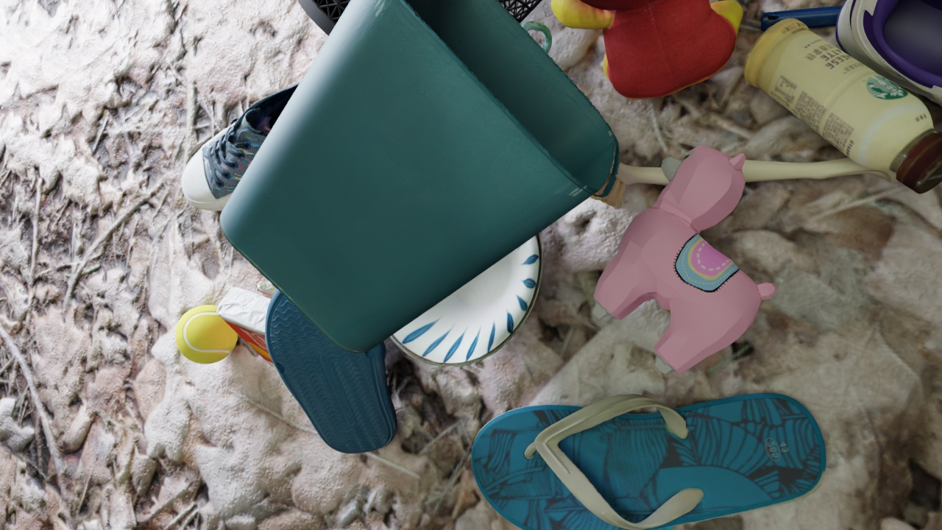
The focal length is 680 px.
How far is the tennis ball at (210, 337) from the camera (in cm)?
75.0
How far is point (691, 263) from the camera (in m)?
0.465
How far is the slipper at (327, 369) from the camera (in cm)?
64.0
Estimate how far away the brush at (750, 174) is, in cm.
55.5
